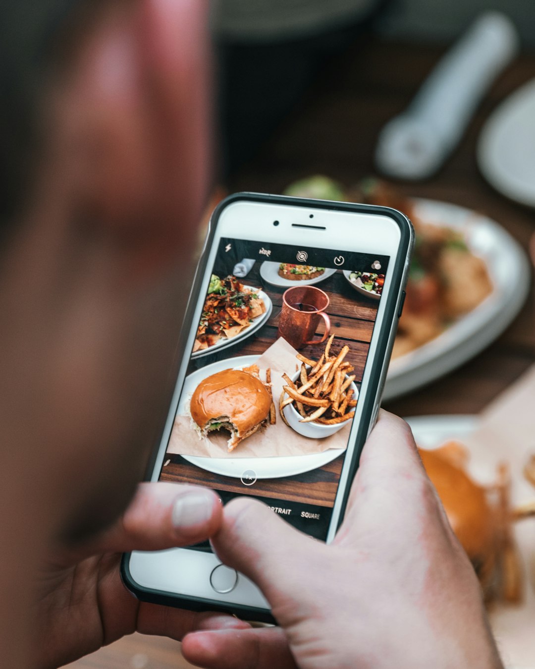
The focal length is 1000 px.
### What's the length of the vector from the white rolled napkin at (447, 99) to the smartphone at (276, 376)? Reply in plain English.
Estimated: 60.6 centimetres.

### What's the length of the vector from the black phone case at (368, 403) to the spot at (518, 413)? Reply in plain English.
Estimated: 27.3 centimetres.

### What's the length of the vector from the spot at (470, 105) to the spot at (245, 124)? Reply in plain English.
Estimated: 22.0 centimetres.

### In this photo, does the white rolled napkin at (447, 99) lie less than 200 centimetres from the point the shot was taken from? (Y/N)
Y.

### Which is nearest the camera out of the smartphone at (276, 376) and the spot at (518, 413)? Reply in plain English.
That's the smartphone at (276, 376).

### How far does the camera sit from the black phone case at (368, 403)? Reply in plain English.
Depth: 39.2 centimetres.

